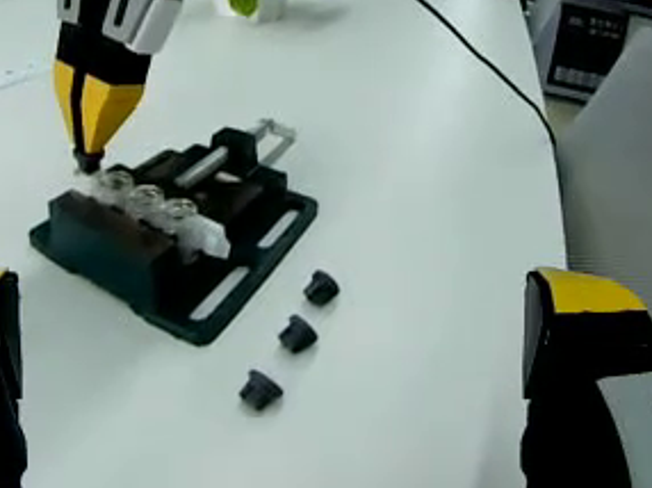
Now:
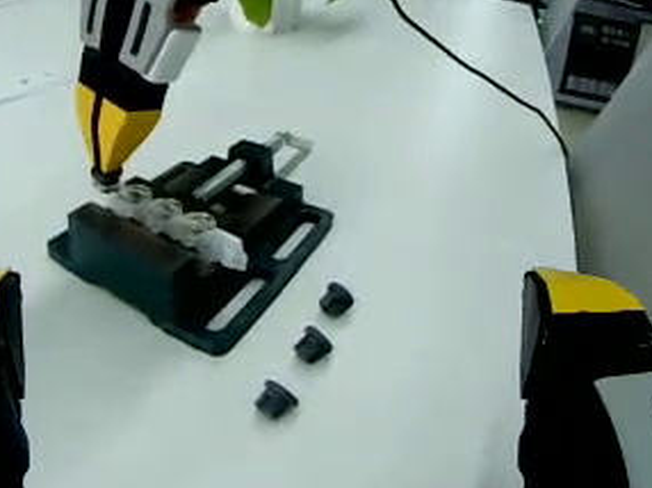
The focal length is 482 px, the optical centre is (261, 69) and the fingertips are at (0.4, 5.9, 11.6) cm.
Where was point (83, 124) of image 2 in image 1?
[63, 103]
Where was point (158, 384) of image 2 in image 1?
[143, 374]
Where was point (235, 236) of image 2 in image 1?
[218, 223]
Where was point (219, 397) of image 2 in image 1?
[204, 388]
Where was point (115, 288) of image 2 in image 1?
[95, 277]
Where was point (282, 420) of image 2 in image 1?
[267, 411]
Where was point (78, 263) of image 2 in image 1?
[59, 252]
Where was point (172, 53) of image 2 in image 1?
[155, 22]
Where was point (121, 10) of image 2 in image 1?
out of view
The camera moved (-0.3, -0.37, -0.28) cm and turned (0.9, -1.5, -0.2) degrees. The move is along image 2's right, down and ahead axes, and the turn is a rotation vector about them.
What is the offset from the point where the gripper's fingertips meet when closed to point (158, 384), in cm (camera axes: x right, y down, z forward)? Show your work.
In image 1: (143, 374)
Lens distortion: too large to triangulate
Depth by eye ≈ 19.5 cm
Right of the camera ≈ -5.1 cm
Down from the camera ≈ 15.4 cm
Offset = (right, down, depth) - fingertips = (-5.1, 15.4, 19.5) - (0.4, 5.9, 11.6) = (-5.5, 9.5, 7.9) cm
Is that point where the fingertips would close? no
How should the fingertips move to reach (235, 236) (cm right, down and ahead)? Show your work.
In image 1: (218, 223)
Lens distortion: small
Without the rotation = (218, 223) rotated by (-0.9, 1.5, 0.2) degrees = (230, 231)
Disparity in x = 230 - 235 = -5 px, too small to triangulate
Depth by eye ≈ 27.2 cm
Right of the camera ≈ -1.5 cm
Down from the camera ≈ 9.8 cm
Offset = (right, down, depth) - fingertips = (-1.5, 9.8, 27.2) - (0.4, 5.9, 11.6) = (-1.9, 3.9, 15.6) cm
Is that point where the fingertips would close? no
